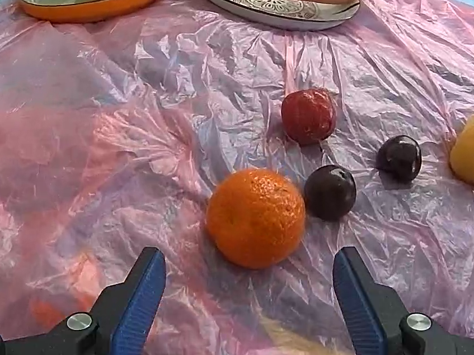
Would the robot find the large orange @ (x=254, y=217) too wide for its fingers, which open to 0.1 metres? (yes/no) no
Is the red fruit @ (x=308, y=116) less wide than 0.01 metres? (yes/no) no
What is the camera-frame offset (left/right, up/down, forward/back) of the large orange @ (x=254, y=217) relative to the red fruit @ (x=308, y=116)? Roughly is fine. 0.03 metres left / 0.05 metres down / 0.06 metres back
